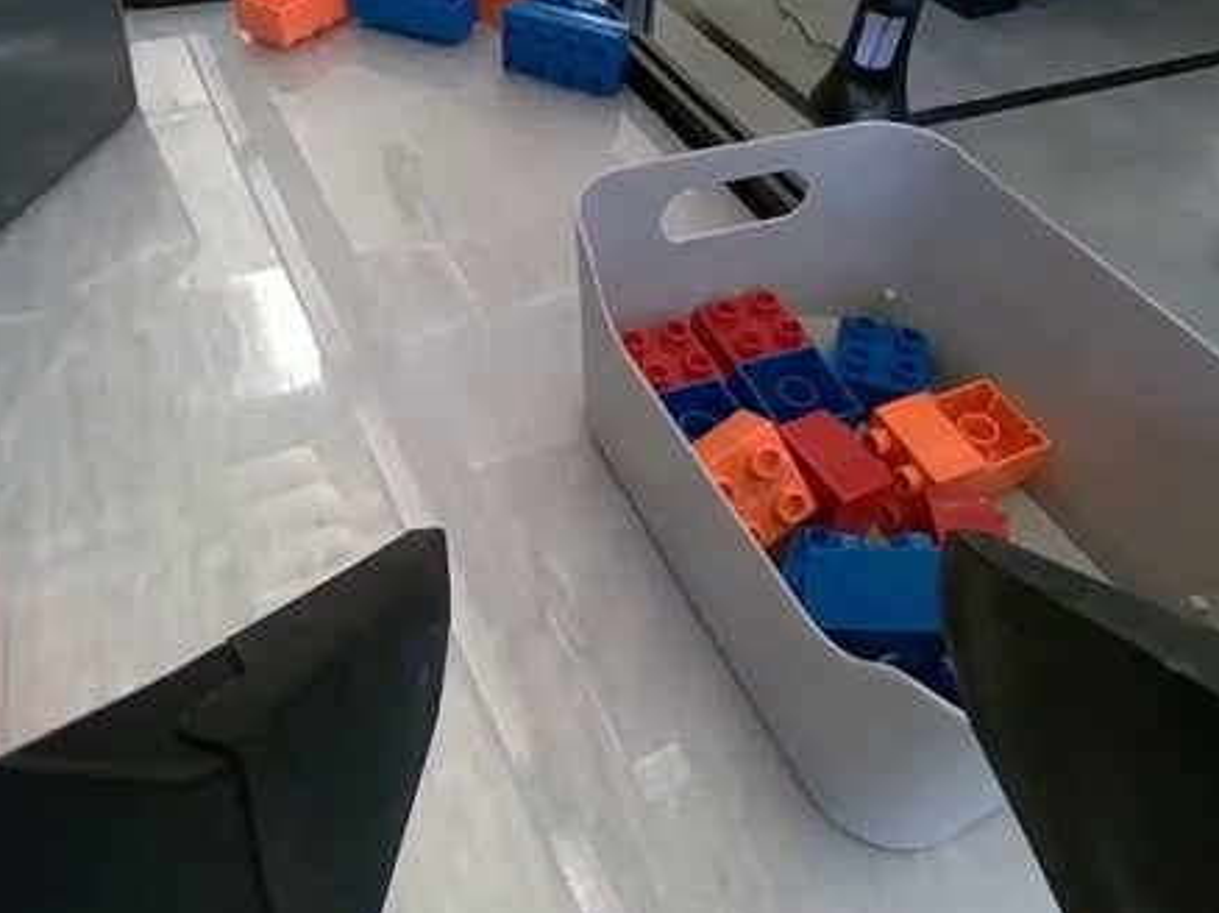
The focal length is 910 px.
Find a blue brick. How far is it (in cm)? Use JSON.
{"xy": [566, 48], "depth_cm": 45.7}
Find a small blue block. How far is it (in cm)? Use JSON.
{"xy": [407, 1], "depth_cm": 48.0}
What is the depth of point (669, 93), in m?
0.453
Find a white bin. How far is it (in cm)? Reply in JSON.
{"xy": [1203, 494], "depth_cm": 24.5}
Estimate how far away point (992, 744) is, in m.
0.094
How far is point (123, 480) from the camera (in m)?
0.280
